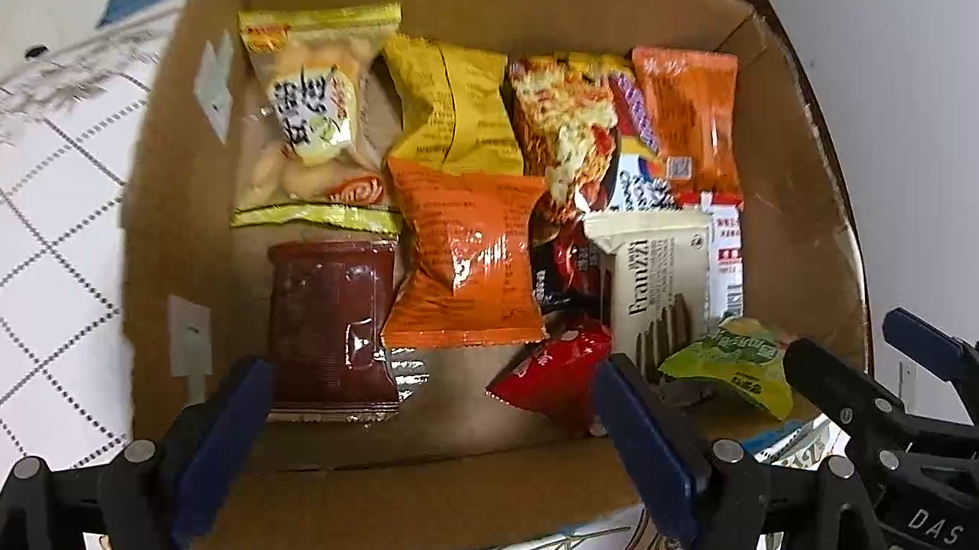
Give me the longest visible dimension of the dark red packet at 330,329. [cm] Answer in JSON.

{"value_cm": 8.6}

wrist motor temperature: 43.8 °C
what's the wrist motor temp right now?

43.8 °C

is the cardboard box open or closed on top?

The box is open on top, so its contents are visible.

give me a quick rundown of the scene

A cardboard box holds an assortment of packaged snacks in orange, yellow, red, green and other colours. Dark gripper parts with blue pads show along the bottom and lower right. The box sits by a white surface with a dotted grid pattern on the left.

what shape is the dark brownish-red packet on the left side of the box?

It's roughly rectangular.

